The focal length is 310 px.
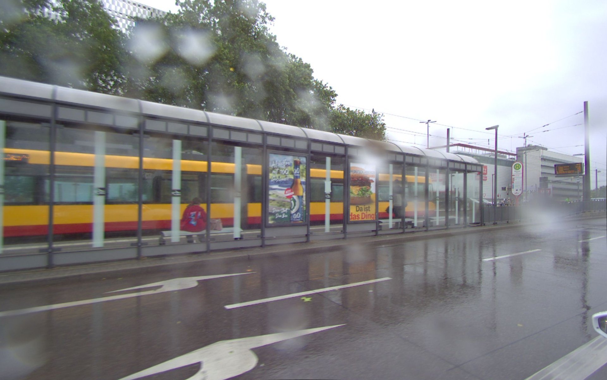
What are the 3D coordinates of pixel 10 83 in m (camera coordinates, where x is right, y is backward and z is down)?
(-5.02, -5.29, -1.78)

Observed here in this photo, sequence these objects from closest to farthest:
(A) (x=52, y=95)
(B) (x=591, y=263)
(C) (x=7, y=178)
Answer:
(A) (x=52, y=95) < (B) (x=591, y=263) < (C) (x=7, y=178)

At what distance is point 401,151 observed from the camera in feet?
35.7

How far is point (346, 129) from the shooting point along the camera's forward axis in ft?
169

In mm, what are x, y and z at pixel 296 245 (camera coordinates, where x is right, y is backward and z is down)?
(-239, -7845, 1297)

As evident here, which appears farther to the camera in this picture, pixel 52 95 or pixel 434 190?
pixel 434 190

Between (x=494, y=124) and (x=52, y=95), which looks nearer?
(x=52, y=95)

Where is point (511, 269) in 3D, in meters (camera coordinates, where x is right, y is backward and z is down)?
(11.10, -16.80, 3.99)

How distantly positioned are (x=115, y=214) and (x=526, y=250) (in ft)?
43.7

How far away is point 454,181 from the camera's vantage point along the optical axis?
12951 mm

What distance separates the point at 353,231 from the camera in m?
9.65

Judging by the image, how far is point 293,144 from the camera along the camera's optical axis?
8298mm

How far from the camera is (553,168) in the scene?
24.5m

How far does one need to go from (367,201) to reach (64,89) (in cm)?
791

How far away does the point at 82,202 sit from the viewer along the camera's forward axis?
36.1ft

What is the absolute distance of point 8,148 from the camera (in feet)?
32.7

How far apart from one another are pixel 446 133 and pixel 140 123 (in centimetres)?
3433

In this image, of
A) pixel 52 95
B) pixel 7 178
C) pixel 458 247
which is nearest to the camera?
pixel 52 95

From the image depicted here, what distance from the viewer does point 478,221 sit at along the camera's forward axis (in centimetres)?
1416

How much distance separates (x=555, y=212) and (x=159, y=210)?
23.0 meters

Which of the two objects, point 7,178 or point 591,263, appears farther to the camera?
point 7,178

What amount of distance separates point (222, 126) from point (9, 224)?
835 cm

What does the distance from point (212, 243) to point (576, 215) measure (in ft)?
77.6
